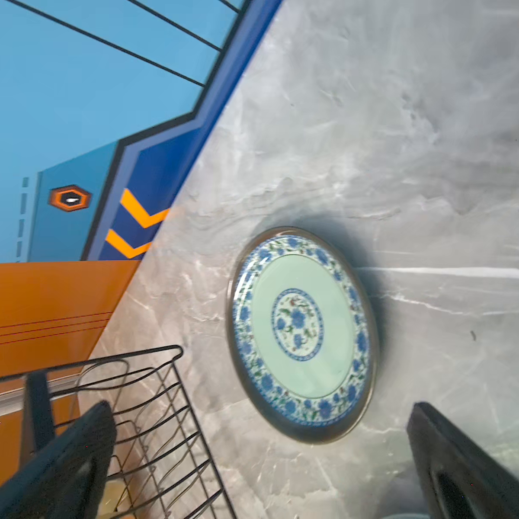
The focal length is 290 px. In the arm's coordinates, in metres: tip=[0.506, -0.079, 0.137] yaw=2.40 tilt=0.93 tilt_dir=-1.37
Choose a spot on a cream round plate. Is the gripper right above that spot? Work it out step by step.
Cream round plate: at (299, 319)
Spot straight below the gripper: (407, 343)
Gap right in the picture: about -0.085 m
Gap up in the picture: about 0.002 m
Picture right, in the arm's axes = (cos(yaw), sin(yaw)) = (cos(2.40), sin(2.40)) = (-0.737, 0.675)
Picture up, in the arm's axes = (-sin(yaw), cos(yaw)) = (-0.675, -0.737)
Move = gap right * picture right + gap up * picture up = -0.085 * (-0.737, 0.675) + 0.002 * (-0.675, -0.737) = (0.061, -0.059) m
New position = tip + move = (0.506, -0.079) + (0.061, -0.059) = (0.567, -0.138) m
Distance to move = sqrt(0.061^2 + (-0.059)^2) = 0.085 m
Lined up (within 0.02 m)? 0.085 >= 0.02, so no
